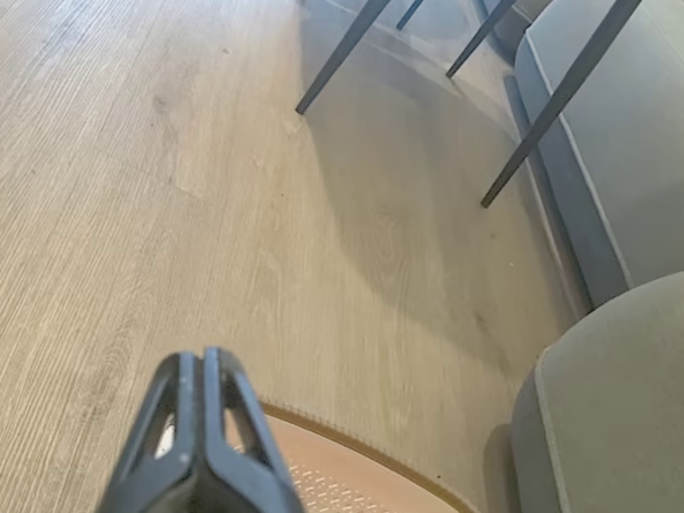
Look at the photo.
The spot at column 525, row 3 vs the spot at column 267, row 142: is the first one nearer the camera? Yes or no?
No.
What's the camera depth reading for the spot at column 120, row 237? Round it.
0.73 meters.
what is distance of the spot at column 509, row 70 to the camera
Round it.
1.84 meters.
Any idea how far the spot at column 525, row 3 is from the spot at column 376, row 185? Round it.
1.01 meters.
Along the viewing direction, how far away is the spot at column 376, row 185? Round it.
1.10 meters.
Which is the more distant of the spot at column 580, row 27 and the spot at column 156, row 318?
The spot at column 580, row 27.
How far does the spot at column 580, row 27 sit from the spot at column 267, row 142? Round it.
0.91 meters.
